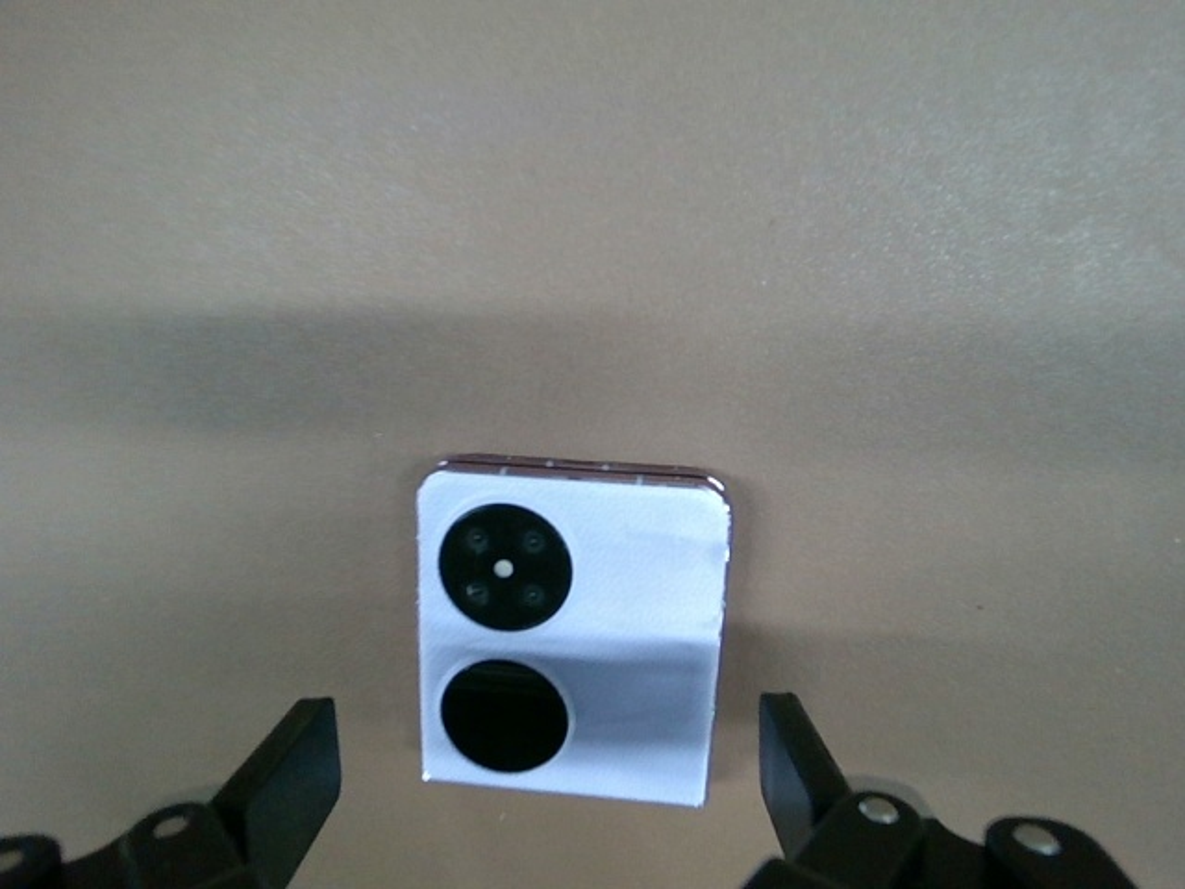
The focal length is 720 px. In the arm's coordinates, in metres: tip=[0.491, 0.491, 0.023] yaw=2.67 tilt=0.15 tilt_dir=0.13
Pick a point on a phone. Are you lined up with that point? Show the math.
Phone: at (567, 641)
Going straight down, the gripper lands at: (552, 699)
Gap right in the picture ~ 0.004 m
Gap up in the picture ~ 0.014 m
Picture right, in the arm's axes = (cos(yaw), sin(yaw)) = (cos(2.67), sin(2.67)) = (-0.891, 0.454)
Picture up, in the arm's axes = (-sin(yaw), cos(yaw)) = (-0.454, -0.891)
Move = gap right * picture right + gap up * picture up = 0.004 * (-0.891, 0.454) + 0.014 * (-0.454, -0.891) = (-0.010, -0.011) m
New position = tip + move = (0.491, 0.491) + (-0.010, -0.011) = (0.481, 0.480) m
Length of the move = sqrt((-0.010)**2 + (-0.011)**2) = 0.015 m
Lined up (within 0.02 m)? 0.015 < 0.02, so yes
